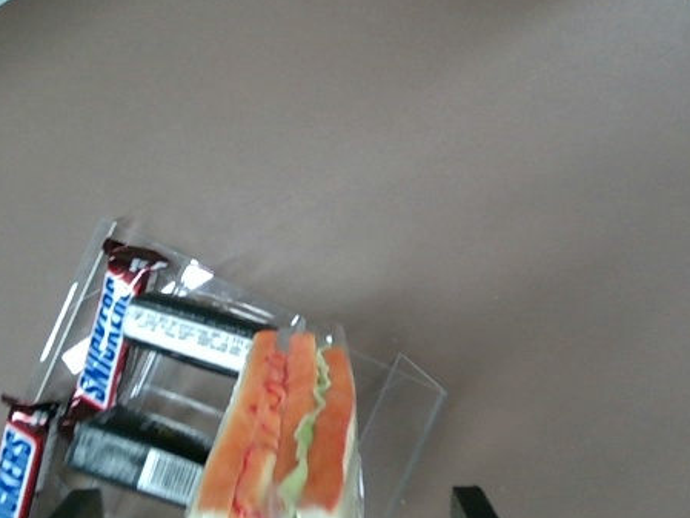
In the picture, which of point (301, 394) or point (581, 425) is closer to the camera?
point (301, 394)

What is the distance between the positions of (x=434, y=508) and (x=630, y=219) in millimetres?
257

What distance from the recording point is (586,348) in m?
0.438

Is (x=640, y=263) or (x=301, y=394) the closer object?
(x=301, y=394)

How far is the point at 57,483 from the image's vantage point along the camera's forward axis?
41.5 cm

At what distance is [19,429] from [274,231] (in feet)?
0.728

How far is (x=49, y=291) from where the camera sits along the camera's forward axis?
17.16 inches

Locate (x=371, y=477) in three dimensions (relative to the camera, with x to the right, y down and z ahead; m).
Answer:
(0.019, 0.162, 0.431)

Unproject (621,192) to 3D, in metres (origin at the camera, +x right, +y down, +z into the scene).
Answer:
(0.203, -0.048, 0.444)

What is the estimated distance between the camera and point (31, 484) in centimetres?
38.5

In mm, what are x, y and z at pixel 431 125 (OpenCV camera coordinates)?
(63, -98, 445)

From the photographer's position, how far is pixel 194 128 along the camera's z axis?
0.444 metres

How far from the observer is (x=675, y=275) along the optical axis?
1.449 feet

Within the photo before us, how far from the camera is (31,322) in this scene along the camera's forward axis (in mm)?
435

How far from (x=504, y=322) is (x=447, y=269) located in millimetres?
57

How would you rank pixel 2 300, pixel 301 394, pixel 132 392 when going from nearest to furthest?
pixel 301 394 < pixel 132 392 < pixel 2 300

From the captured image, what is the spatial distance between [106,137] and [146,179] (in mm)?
44

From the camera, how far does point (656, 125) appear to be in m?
0.447

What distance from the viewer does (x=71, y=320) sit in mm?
435

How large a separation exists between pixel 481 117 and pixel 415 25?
8.4 centimetres

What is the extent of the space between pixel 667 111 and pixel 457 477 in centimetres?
31.1

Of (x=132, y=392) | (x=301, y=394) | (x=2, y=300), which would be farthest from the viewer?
(x=2, y=300)
